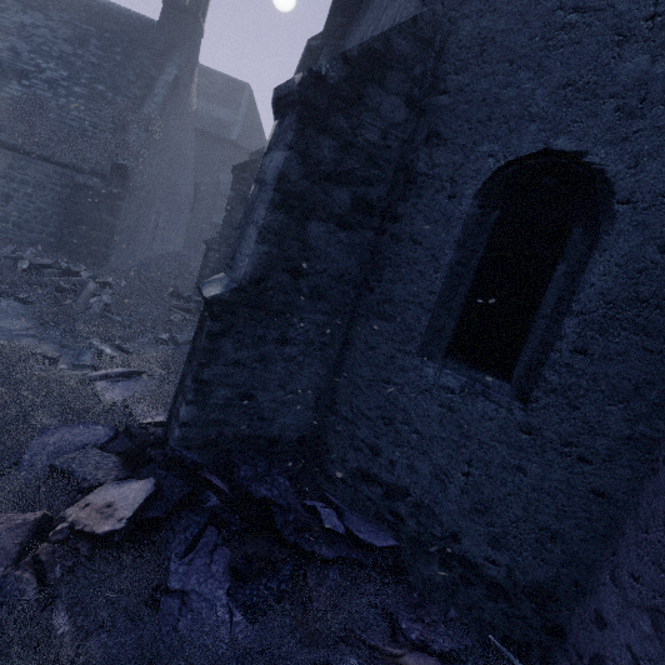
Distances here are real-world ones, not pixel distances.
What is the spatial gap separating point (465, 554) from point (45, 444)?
380 centimetres

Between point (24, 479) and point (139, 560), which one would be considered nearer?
point (139, 560)

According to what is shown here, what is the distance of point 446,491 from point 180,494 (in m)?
2.17

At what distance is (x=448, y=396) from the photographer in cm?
348

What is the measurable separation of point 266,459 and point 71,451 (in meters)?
1.76

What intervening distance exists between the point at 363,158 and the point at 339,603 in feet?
11.8

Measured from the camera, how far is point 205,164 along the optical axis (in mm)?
24834

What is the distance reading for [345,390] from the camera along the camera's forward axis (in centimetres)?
411

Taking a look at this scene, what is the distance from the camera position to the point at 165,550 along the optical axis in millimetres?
2789

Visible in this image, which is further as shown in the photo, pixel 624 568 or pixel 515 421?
pixel 515 421

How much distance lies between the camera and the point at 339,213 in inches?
139

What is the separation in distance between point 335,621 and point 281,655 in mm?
480

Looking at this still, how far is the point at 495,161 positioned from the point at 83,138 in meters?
12.1

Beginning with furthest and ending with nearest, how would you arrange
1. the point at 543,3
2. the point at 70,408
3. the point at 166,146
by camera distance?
1. the point at 166,146
2. the point at 70,408
3. the point at 543,3

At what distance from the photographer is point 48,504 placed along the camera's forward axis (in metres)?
3.17

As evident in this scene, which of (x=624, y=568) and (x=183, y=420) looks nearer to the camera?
(x=624, y=568)

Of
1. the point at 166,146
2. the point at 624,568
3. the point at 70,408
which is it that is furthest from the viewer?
the point at 166,146

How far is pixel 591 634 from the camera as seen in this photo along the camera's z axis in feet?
8.77

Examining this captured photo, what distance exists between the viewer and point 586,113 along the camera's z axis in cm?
289

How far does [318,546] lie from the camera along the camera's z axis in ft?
10.9

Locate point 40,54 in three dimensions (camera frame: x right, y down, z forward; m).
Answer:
(-9.06, -8.64, 11.98)

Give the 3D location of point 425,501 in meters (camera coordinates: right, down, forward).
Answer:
(0.82, 1.48, 3.59)

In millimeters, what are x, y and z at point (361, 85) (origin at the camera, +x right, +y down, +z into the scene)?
(244, -2057, 3240)
